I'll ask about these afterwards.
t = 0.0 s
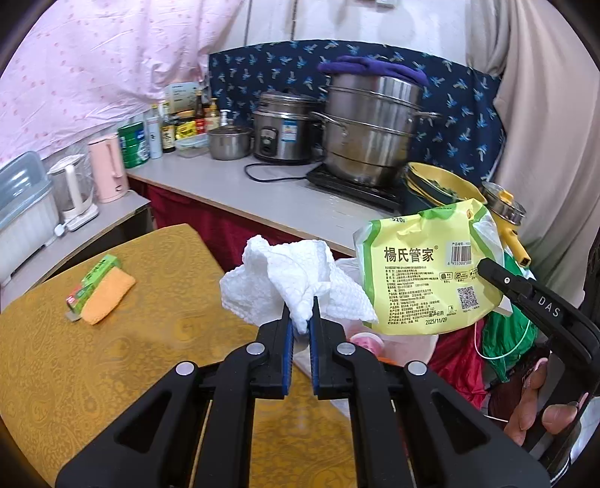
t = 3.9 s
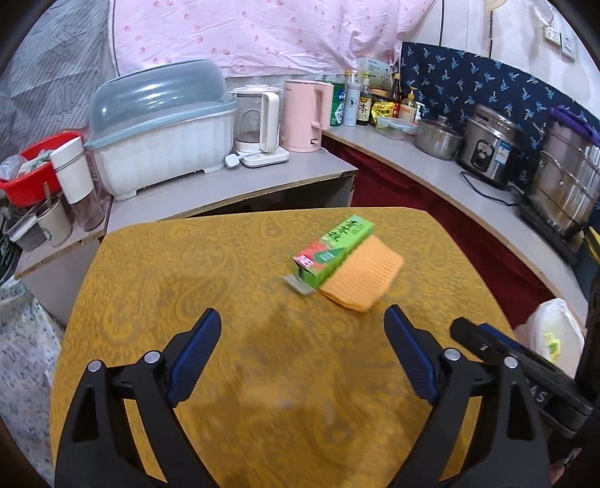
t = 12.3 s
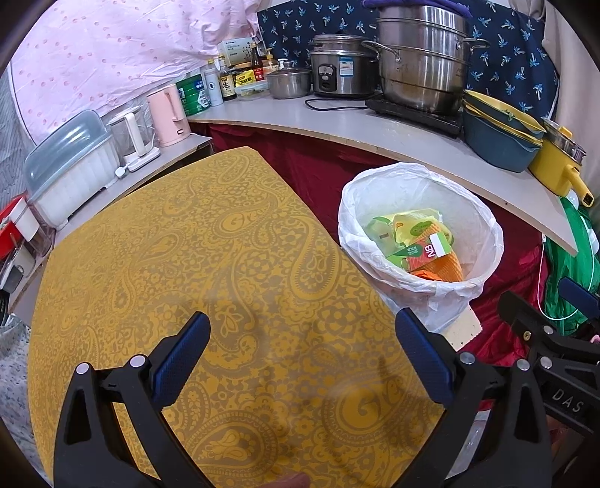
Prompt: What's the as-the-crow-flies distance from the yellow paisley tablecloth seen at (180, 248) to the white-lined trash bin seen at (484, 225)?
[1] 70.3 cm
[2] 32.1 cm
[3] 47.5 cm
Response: [3] 47.5 cm

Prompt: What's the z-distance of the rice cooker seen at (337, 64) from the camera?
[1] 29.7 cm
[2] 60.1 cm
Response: [2] 60.1 cm

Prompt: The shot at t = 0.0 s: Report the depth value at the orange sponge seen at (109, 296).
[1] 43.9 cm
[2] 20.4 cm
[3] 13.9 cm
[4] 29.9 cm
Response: [4] 29.9 cm

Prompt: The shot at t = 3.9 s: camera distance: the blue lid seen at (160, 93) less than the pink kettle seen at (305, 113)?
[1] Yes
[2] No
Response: [1] Yes

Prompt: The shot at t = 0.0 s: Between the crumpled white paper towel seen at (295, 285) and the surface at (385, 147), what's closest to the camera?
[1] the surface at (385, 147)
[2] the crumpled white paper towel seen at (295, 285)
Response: [2] the crumpled white paper towel seen at (295, 285)

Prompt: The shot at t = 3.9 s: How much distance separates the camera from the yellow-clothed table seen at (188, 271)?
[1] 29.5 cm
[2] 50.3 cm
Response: [1] 29.5 cm

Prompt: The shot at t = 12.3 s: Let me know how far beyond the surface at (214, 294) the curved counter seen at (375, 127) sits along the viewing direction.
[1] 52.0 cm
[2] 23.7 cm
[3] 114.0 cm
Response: [2] 23.7 cm

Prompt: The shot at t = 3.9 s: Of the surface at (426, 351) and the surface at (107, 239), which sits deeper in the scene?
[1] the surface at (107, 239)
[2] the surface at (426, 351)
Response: [1] the surface at (107, 239)

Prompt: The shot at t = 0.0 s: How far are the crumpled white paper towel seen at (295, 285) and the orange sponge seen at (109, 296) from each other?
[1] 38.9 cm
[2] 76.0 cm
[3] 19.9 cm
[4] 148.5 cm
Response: [1] 38.9 cm

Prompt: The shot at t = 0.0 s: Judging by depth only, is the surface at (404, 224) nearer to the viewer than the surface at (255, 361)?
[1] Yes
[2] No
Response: [2] No

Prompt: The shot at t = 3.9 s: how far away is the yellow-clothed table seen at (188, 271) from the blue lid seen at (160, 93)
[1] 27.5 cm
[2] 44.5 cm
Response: [2] 44.5 cm

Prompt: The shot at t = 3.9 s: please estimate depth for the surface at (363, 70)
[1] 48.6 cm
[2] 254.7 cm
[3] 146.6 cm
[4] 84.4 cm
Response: [4] 84.4 cm

